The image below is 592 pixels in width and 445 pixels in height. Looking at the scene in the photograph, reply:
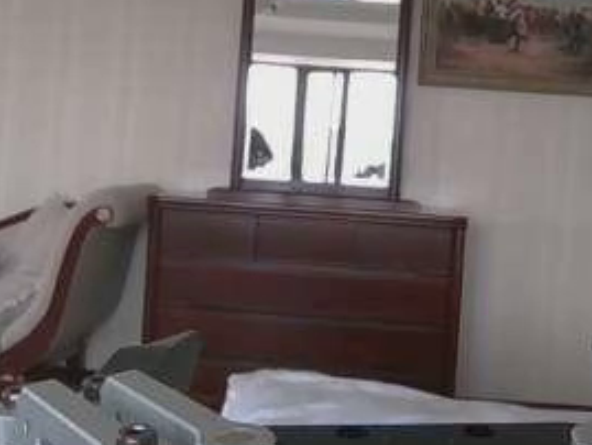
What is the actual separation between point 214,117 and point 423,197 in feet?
3.043

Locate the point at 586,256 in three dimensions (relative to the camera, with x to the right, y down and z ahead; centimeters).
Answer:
(120.8, 14.2, 356.1)

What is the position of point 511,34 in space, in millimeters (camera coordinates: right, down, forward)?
(895, -779, 3507)

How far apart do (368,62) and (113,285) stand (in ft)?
4.410

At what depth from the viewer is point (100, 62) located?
3632mm

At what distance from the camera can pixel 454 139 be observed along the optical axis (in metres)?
3.564

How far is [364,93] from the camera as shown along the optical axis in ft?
11.603

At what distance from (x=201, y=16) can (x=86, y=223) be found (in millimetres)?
1121

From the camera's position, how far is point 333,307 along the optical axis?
318.4cm

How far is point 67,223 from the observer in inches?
116.38

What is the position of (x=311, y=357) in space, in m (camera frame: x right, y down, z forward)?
(0.060, 0.486, 3.199)

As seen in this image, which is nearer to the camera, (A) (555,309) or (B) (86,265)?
(B) (86,265)

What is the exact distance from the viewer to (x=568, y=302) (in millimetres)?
3579

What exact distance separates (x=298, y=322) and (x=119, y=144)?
3.633ft

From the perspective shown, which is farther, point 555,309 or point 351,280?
point 555,309

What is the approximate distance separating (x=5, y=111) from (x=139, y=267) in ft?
2.846

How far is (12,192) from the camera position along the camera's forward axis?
3.690 metres

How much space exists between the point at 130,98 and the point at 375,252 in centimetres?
125.0

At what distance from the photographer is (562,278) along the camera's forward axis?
357.4 centimetres

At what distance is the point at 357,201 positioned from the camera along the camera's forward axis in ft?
11.092
